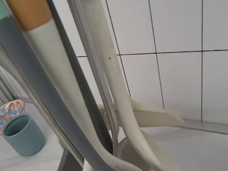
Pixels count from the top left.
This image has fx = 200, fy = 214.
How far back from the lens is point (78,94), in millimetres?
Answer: 122
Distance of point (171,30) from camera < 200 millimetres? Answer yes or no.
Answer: No
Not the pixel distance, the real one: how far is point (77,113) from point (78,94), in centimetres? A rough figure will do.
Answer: 1
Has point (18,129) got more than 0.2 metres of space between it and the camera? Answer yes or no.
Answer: Yes
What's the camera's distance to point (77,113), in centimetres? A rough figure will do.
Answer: 12
